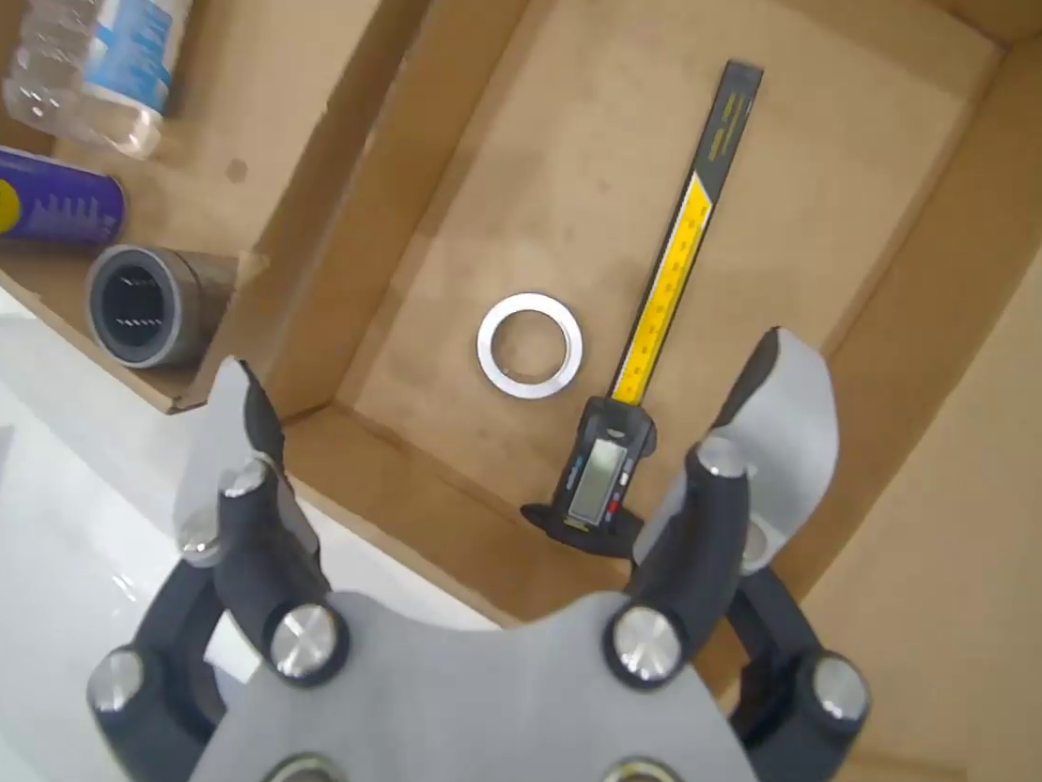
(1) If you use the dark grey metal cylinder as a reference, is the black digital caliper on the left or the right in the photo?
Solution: right
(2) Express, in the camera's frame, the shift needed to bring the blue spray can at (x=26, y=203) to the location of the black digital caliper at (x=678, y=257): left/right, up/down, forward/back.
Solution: 309 mm right, 28 mm down and 1 mm forward
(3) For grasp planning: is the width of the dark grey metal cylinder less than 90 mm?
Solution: yes
